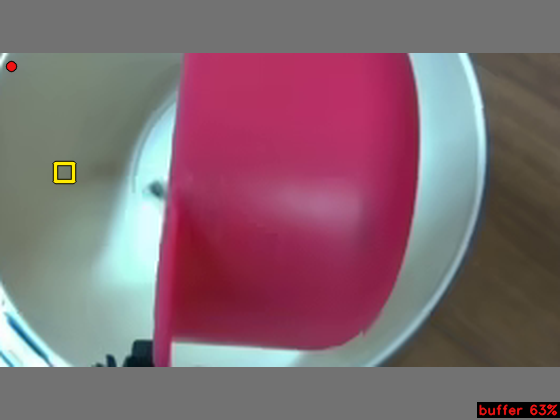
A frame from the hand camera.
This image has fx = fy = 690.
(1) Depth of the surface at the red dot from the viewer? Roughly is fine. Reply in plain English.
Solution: Around 24 centimetres.
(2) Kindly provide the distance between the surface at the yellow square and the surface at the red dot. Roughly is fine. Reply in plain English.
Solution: The distance is about 5 centimetres.
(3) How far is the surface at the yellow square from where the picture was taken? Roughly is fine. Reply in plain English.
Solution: 27 centimetres or so.
